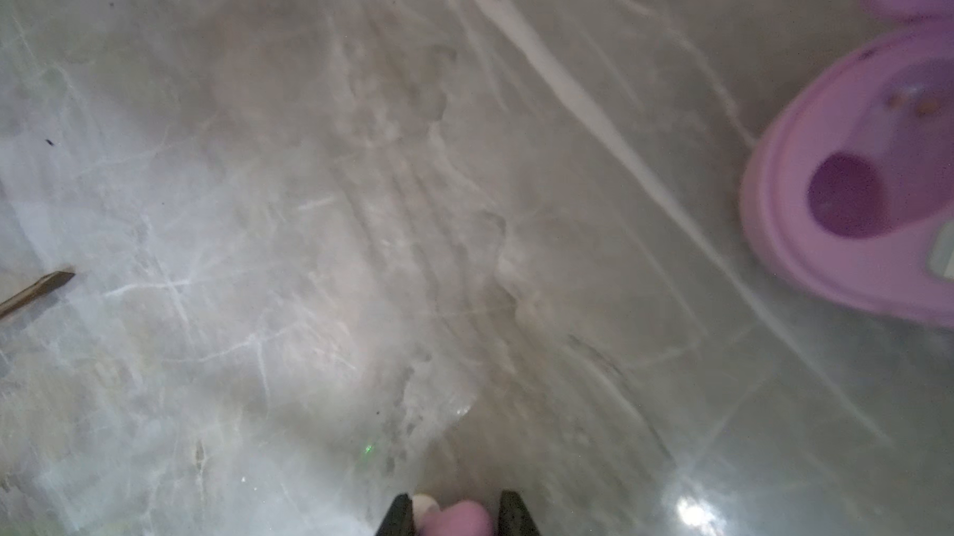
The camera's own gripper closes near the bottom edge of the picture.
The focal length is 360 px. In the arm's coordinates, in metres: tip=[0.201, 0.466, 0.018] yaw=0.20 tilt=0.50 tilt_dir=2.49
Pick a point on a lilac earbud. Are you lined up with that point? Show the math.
Lilac earbud: pixel (457, 530)
Going straight down, the gripper lands at: (446, 515)
Offset right in the picture: about 0.004 m
Offset up in the picture: about 0.000 m
Picture right, in the arm's axes = (cos(yaw), sin(yaw)) = (cos(0.20), sin(0.20)) = (0.980, 0.199)
Picture up, in the arm's axes = (-sin(yaw), cos(yaw)) = (-0.199, 0.980)
Move = offset right * picture right + offset up * picture up = 0.004 * (0.980, 0.199) + 0.000 * (-0.199, 0.980) = (0.004, 0.001) m
Target = tip + move = (0.201, 0.466) + (0.004, 0.001) = (0.205, 0.467) m
Distance to move = sqrt(0.004^2 + 0.001^2) = 0.004 m
Lined up (within 0.02 m)? 0.004 < 0.02, so yes
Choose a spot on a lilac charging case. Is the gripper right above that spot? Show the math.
Lilac charging case: pixel (851, 178)
Going straight down, the gripper lands at: (446, 515)
Offset right in the picture: about 0.074 m
Offset up in the picture: about 0.075 m
Picture right, in the arm's axes = (cos(yaw), sin(yaw)) = (cos(0.20), sin(0.20)) = (0.980, 0.199)
Picture up, in the arm's axes = (-sin(yaw), cos(yaw)) = (-0.199, 0.980)
Move = offset right * picture right + offset up * picture up = 0.074 * (0.980, 0.199) + 0.075 * (-0.199, 0.980) = (0.058, 0.088) m
Target = tip + move = (0.201, 0.466) + (0.058, 0.088) = (0.259, 0.554) m
Distance to move = sqrt(0.058^2 + 0.088^2) = 0.105 m
Lined up (within 0.02 m)? 0.105 >= 0.02, so no
